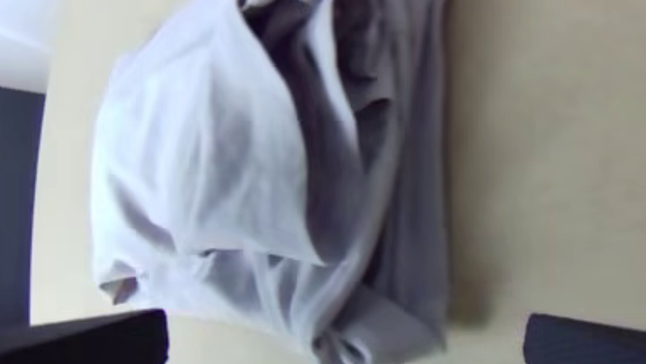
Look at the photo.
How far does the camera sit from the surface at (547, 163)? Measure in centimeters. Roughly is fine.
21 centimeters
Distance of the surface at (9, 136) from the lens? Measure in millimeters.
1524 millimeters
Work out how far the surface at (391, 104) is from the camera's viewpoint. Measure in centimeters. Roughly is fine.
24 centimeters
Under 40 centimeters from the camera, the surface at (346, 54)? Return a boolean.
true
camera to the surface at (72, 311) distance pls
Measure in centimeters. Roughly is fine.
55 centimeters
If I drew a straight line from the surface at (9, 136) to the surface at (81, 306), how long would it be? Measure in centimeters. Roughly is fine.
123 centimeters
